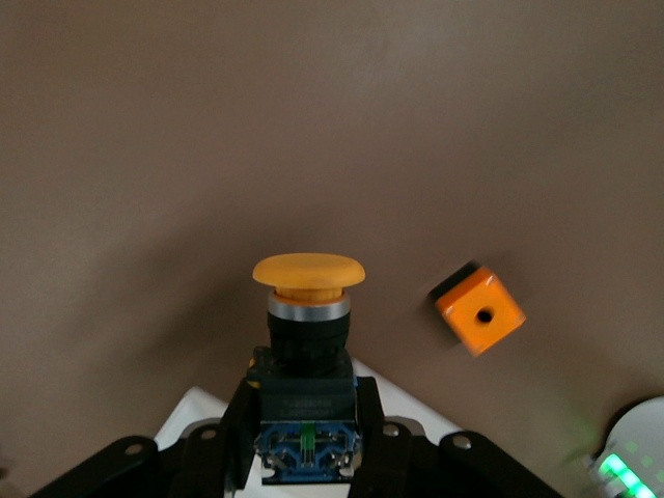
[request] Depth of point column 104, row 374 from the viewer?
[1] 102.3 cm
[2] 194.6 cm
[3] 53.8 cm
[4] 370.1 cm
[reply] [3] 53.8 cm
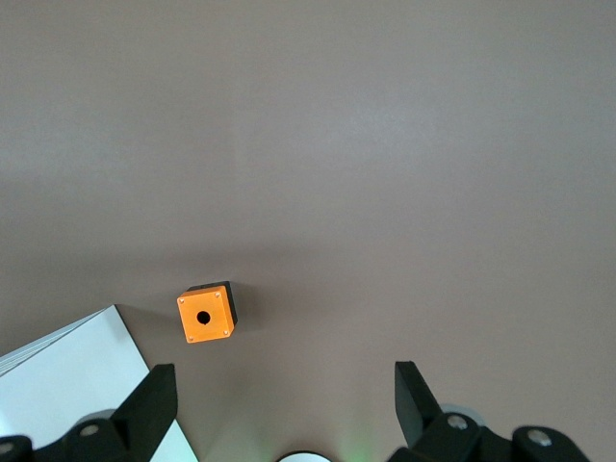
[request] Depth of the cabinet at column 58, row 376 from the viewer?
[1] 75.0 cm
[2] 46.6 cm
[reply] [2] 46.6 cm
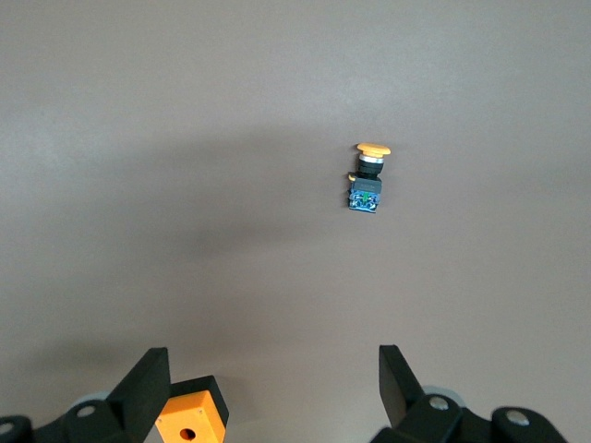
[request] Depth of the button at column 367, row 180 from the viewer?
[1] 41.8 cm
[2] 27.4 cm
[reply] [1] 41.8 cm
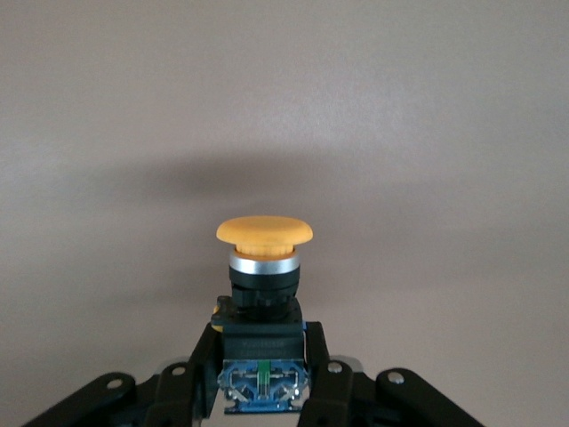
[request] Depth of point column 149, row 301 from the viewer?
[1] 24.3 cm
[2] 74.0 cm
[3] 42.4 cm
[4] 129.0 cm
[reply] [1] 24.3 cm
